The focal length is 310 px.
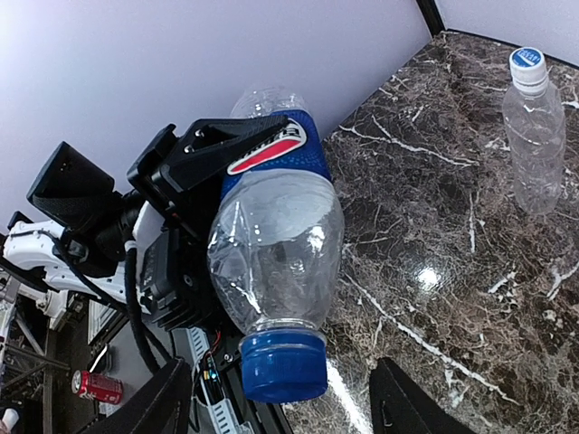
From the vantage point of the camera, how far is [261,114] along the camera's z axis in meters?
0.211

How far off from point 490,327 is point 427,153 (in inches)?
10.68

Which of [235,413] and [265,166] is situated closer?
[265,166]

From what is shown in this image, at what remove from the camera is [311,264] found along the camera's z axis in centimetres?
11.1

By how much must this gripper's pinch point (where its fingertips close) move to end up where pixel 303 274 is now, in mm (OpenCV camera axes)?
(8, -32, 16)

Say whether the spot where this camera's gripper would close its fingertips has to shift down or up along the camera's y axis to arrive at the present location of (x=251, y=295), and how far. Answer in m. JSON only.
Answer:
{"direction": "up", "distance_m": 0.024}

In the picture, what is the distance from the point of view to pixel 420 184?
1.360ft

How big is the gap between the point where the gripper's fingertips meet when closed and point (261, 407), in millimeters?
365

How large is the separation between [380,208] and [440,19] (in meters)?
0.515

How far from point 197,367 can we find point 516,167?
555 mm

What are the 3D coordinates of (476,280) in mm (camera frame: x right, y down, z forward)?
(226, 73, 304)

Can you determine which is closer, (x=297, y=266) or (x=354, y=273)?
(x=297, y=266)

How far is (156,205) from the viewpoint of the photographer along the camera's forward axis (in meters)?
0.193

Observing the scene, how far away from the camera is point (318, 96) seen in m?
0.591

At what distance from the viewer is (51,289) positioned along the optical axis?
41.3 cm

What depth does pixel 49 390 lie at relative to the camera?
2.214 meters

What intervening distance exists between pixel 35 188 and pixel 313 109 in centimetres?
52.9

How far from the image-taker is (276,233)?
4.64 inches

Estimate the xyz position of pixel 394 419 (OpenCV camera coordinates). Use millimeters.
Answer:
(33, 58, 73)

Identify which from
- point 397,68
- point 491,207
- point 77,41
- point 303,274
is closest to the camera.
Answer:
point 303,274

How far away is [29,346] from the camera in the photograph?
239.5 centimetres

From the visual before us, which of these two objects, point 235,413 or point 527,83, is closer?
point 527,83

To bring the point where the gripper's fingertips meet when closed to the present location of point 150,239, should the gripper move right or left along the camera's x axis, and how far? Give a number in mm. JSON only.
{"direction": "left", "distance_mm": 81}

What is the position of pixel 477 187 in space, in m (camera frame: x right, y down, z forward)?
(0.262, -0.040, 0.356)

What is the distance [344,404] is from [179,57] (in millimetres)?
566

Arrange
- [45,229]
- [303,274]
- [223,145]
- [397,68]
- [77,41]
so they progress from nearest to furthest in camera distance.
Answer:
1. [303,274]
2. [223,145]
3. [45,229]
4. [77,41]
5. [397,68]

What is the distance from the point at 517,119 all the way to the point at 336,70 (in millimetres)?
437
